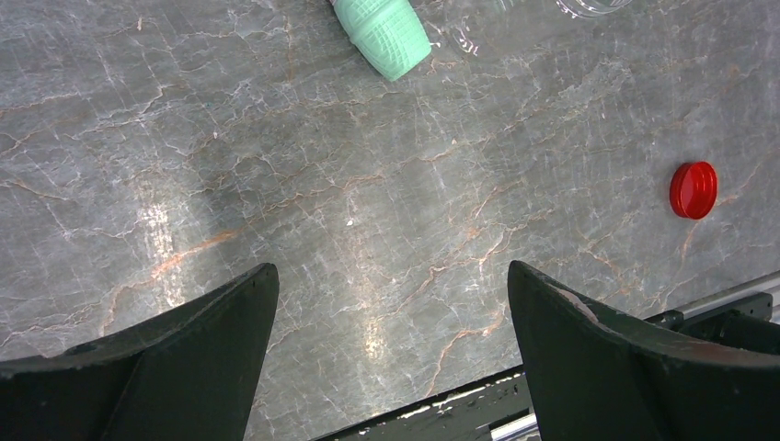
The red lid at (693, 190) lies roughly 44.0 cm from the fingertips.
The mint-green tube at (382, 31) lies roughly 16.5 cm from the fingertips.
